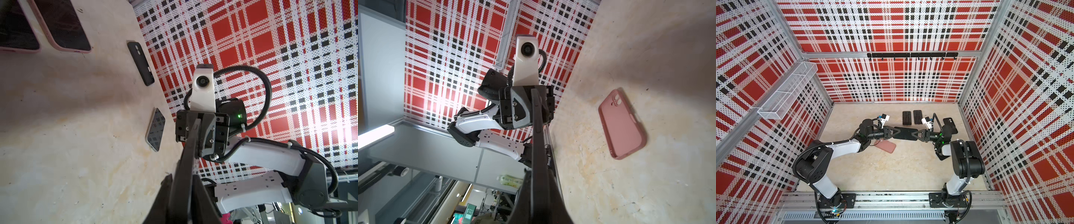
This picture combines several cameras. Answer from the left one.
How much space is there between your fingertips and the bare silver-edged phone at <156, 128>?
Answer: ~35.5 cm
